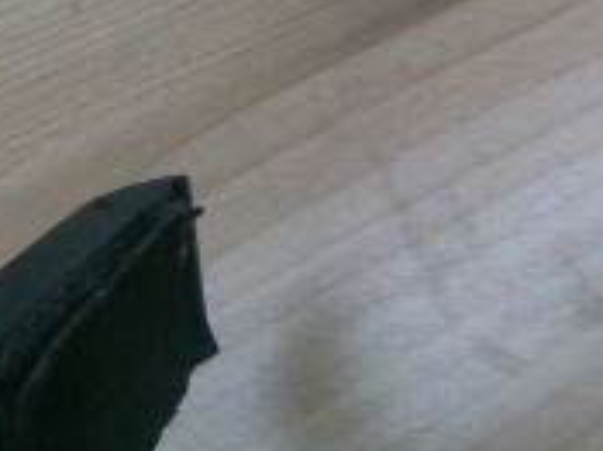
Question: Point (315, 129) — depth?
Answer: around 13.4 cm

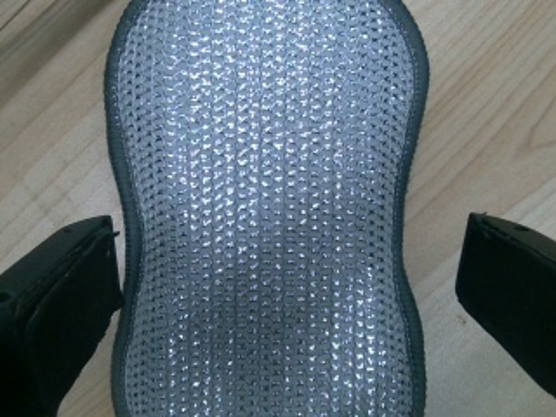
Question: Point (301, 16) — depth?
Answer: around 11.3 cm

